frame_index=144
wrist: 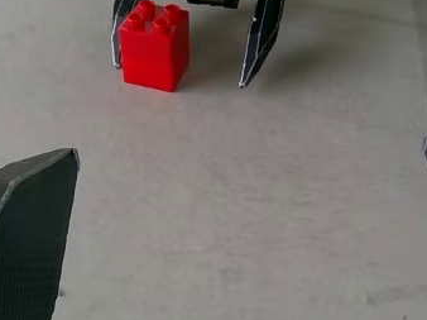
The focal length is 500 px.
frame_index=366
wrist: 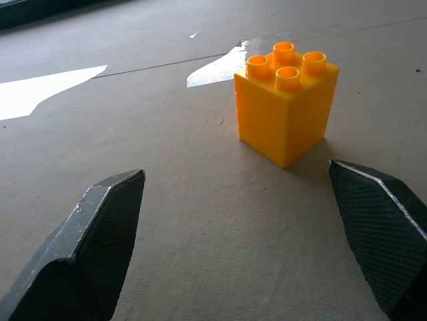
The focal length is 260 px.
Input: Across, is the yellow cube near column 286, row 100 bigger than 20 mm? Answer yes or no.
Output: Yes.
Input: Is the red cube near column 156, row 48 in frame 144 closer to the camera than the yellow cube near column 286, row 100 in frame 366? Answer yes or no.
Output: No.
